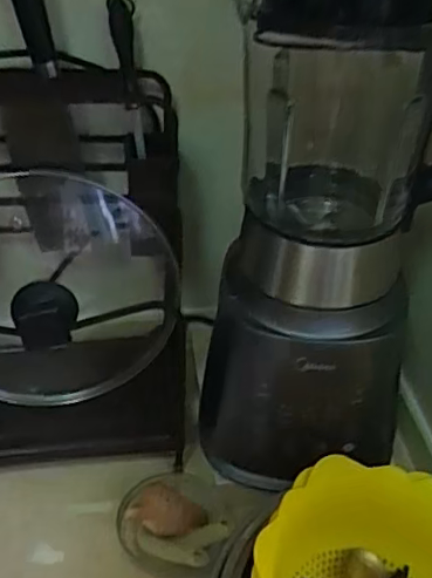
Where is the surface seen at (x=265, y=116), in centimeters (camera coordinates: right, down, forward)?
(3.9, -13.7, 51.5)

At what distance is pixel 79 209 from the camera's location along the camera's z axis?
653mm

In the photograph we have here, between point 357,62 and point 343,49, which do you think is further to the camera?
point 357,62

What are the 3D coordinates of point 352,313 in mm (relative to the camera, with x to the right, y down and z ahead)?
(115, 21, 546)

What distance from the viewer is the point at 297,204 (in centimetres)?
61.0

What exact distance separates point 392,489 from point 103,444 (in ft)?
0.988

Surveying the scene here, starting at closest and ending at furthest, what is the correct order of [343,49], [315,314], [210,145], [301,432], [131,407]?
[343,49], [315,314], [301,432], [131,407], [210,145]

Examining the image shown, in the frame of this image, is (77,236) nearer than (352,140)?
No

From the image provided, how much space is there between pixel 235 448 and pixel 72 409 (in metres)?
0.173

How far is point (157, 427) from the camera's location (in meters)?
0.689

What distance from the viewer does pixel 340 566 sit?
1.892 feet

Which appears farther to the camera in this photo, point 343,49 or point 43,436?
point 43,436

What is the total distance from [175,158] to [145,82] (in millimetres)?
85

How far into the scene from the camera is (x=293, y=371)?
0.567 meters

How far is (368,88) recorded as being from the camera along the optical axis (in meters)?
0.521

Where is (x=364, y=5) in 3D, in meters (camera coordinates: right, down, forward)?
(0.093, -0.178, 0.405)

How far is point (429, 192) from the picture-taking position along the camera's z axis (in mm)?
536

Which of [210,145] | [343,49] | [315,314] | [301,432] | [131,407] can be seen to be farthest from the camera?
[210,145]

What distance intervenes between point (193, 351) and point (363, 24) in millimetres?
503

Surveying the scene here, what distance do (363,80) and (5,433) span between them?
0.482 meters

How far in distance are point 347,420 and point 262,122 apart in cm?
28.1

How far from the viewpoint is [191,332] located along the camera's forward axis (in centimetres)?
82.8

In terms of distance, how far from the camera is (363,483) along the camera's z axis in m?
0.551
